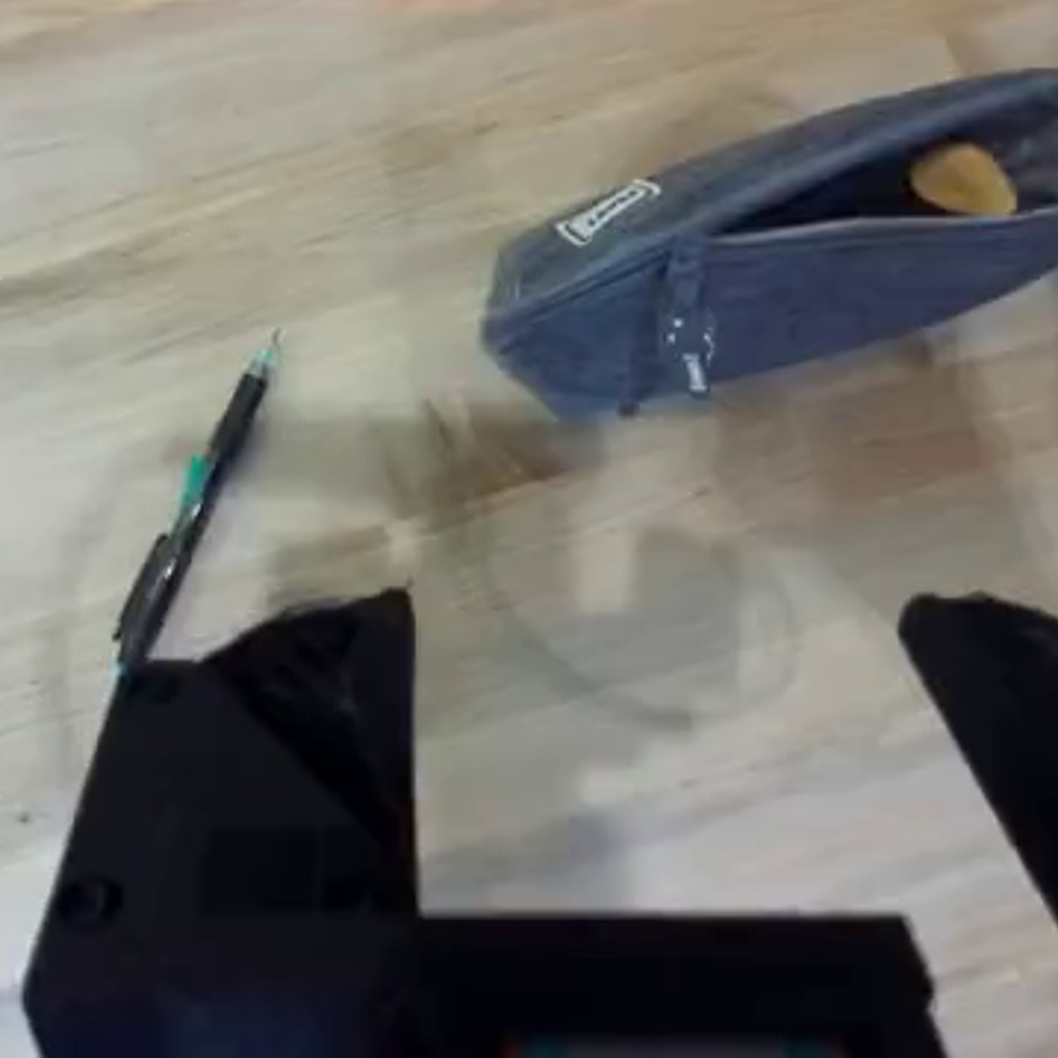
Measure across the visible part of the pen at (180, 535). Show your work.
Real size ~ 15.2 cm
Endpoints: (115, 672), (278, 331)
Apparent size = sqrt((278 - 115)**2 + (672 - 331)**2) = 378 px
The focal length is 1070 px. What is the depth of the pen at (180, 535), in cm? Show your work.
Distance from the camera = focal length * real size / apparent size = 1070 * 15.2 / 378 = 43.0 cm
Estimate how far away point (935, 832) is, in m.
0.45
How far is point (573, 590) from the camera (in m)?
0.45
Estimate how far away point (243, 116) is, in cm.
43.9
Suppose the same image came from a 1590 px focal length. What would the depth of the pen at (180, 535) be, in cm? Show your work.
Distance from the camera = focal length * real size / apparent size = 1590 * 15.2 / 378 = 63.9 cm
